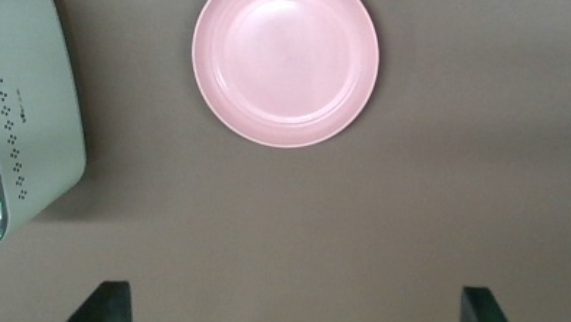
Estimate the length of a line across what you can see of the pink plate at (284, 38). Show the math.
True size ~ 19.9 cm
Edge pixels: (193, 54), (378, 54)
Size in the image = 378 - 193 = 185 px
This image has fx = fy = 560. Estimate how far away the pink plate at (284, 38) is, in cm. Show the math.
Distance from the camera = focal length * true size / size in the image = 560 * 19.9 / 185 = 60.2 cm
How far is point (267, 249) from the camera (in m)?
0.669
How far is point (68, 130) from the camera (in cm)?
59.5
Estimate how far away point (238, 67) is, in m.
0.618
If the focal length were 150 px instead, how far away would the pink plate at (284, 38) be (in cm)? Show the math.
Distance from the camera = focal length * true size / size in the image = 150 * 19.9 / 185 = 16.1 cm
